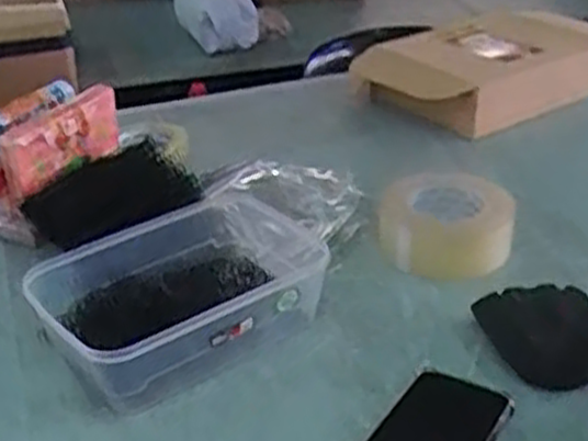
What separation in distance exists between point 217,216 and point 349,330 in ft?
0.656

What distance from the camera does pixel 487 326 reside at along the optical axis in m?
0.748

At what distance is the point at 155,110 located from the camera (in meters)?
1.293

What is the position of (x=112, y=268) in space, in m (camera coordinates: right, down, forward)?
(-0.168, 0.044, 0.805)

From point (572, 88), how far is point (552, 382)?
26.74 inches

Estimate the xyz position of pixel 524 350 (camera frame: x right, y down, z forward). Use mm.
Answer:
(192, 108, 714)

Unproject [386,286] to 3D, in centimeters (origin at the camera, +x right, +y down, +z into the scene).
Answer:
(9.0, 6.4, 83.8)

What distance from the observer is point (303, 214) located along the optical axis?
38.45 inches

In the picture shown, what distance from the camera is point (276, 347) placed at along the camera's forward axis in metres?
0.739

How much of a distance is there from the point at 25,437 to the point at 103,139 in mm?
445

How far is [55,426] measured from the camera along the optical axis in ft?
2.223

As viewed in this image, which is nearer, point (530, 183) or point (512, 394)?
point (512, 394)

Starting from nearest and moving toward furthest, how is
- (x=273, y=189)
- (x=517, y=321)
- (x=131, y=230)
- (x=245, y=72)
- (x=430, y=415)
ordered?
(x=430, y=415) → (x=517, y=321) → (x=131, y=230) → (x=273, y=189) → (x=245, y=72)

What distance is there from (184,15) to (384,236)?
137.6 cm

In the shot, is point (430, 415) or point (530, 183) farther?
point (530, 183)

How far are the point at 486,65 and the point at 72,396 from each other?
2.637 feet

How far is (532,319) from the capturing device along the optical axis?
0.733 meters

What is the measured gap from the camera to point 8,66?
1649 mm

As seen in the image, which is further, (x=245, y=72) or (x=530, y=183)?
(x=245, y=72)

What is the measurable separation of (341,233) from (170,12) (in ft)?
4.376

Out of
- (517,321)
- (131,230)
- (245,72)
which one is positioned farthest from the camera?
(245,72)

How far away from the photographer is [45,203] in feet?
3.088

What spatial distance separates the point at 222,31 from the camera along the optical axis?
187.2 centimetres
